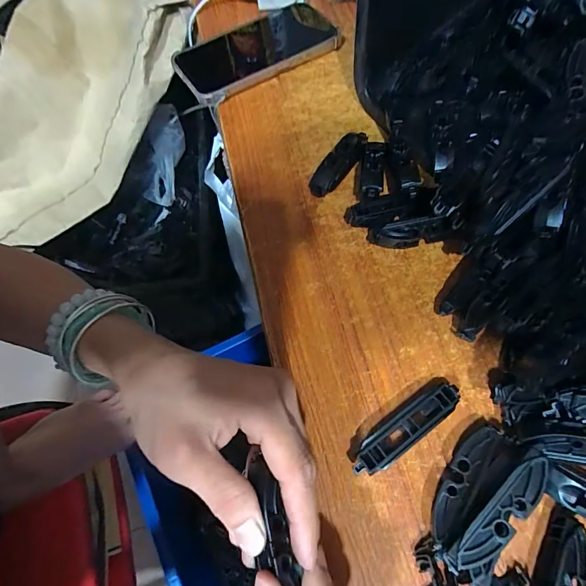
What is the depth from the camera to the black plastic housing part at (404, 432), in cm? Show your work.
Edges: (352, 469), (454, 384)
True size parallel to the image plane ~ 8.3 cm
Size in the image = sqrt((454 - 352)**2 + (469 - 384)**2) = 133 px
Focal length ~ 380 px
Depth = focal length * true size / size in the image = 380 * 8.3 / 133 = 23.7 cm
